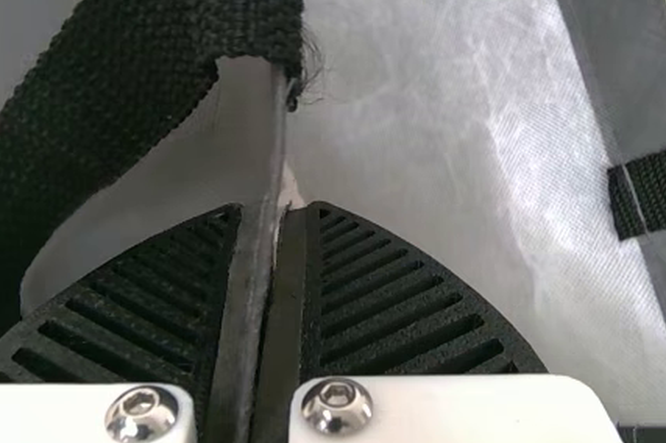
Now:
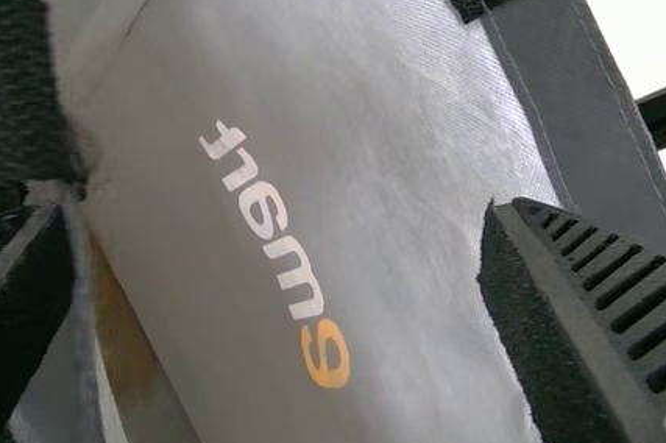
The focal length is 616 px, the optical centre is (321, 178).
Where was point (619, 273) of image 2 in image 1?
on the gripper
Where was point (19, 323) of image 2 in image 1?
on the gripper
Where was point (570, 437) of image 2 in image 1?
on the gripper
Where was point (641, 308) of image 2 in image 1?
on the gripper
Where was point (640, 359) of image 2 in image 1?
on the gripper
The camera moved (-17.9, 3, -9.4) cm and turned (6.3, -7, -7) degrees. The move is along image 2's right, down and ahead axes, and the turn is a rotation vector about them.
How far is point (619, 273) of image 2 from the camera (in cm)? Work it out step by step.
In image 1: it moves with the camera, so can't triangulate
Estimated depth ≈ 8.9 cm
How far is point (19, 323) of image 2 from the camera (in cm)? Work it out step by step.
In image 1: it moves with the camera, so can't triangulate
Estimated depth ≈ 9.5 cm
